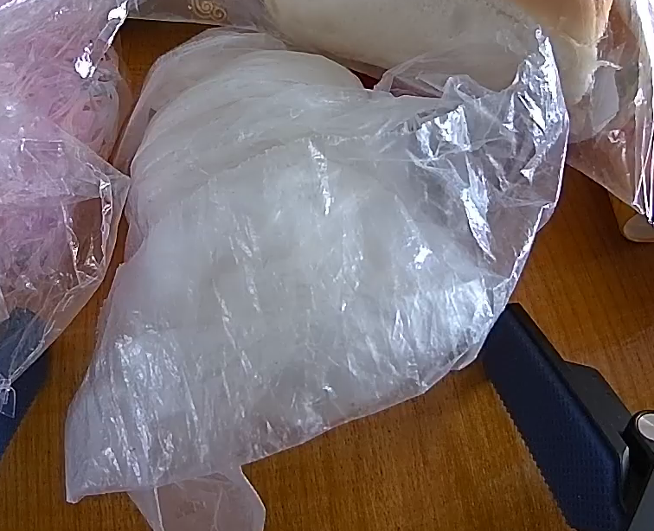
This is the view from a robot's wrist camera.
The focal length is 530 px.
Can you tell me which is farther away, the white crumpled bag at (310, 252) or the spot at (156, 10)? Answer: The spot at (156, 10) is deeper.
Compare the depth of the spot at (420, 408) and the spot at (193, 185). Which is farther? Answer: That's the spot at (420, 408).
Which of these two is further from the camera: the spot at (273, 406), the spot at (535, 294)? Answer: It would be the spot at (535, 294).
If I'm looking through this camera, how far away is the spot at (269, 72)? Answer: Around 9.3 cm.
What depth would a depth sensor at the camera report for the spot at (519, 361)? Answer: Estimated at 9.8 cm.
